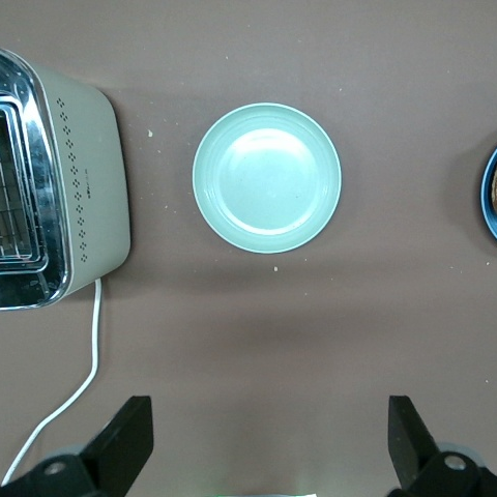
Horizontal direction for moving the toaster to the plate at (267, 178)? (left/right)
Answer: right
Is the plate at (267, 178) too wide to go between the gripper's fingers at their full opening of 340 mm? (yes/no)
Answer: no
